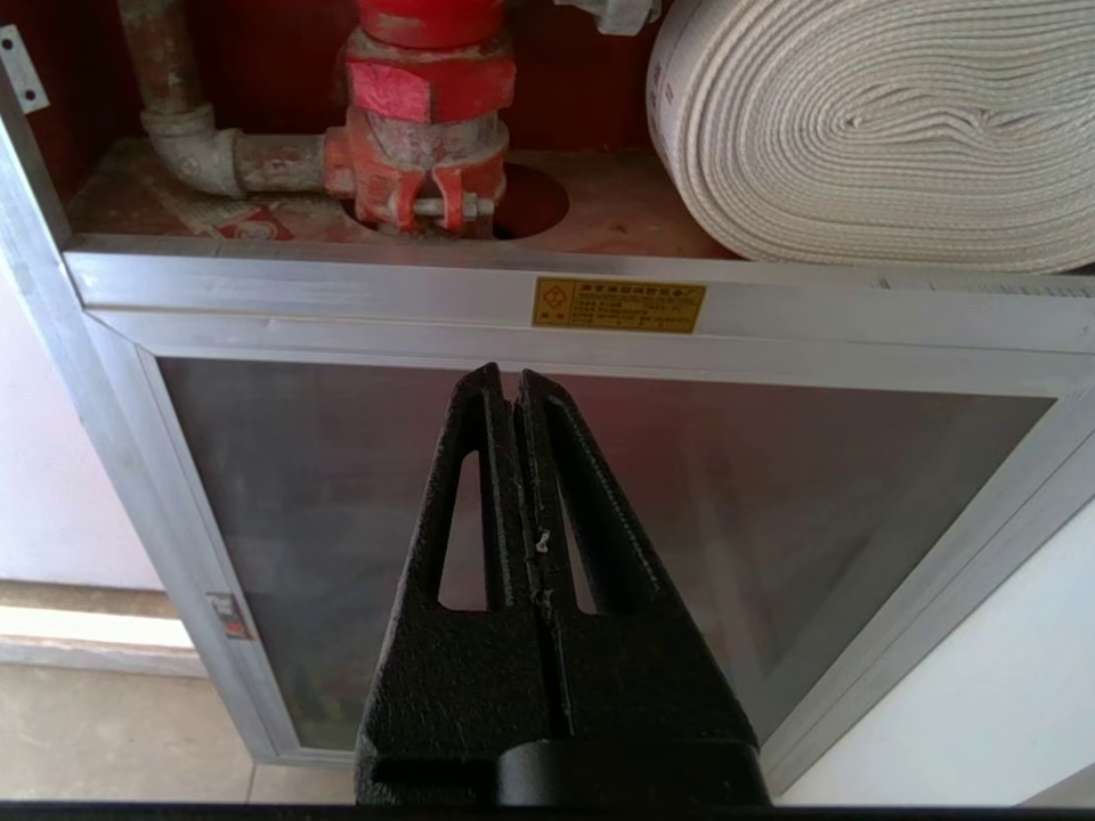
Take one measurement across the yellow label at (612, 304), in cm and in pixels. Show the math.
Physical size ~ 9.1 cm
Opposite edges: (535, 300), (700, 309)
Size in pixels = sqrt((700 - 535)**2 + (309 - 300)**2) = 165 px
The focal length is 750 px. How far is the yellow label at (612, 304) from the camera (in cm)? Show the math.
Depth = focal length * physical size / size in pixels = 750 * 9.1 / 165 = 41.4 cm
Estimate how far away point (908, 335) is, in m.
0.414
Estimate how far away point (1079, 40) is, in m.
0.345
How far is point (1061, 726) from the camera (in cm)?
52.9
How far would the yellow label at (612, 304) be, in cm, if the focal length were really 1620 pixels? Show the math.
Depth = focal length * physical size / size in pixels = 1620 * 9.1 / 165 = 89.3 cm
